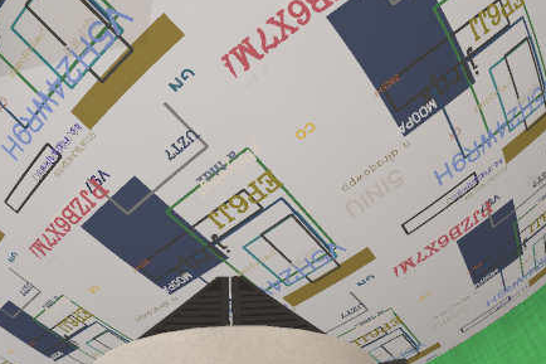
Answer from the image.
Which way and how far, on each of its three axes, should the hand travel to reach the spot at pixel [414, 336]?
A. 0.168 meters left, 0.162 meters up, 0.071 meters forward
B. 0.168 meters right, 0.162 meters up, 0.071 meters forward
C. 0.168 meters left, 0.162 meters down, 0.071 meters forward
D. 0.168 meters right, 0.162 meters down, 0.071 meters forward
D
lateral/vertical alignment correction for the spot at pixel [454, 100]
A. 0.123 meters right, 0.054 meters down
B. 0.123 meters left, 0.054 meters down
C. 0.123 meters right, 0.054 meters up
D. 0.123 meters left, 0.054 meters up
C
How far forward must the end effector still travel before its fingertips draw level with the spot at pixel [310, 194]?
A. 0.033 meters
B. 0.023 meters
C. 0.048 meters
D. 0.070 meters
D
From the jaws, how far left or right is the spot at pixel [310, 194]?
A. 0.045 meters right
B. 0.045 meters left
A
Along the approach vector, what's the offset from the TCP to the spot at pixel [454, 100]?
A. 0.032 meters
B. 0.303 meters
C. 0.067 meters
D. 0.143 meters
C
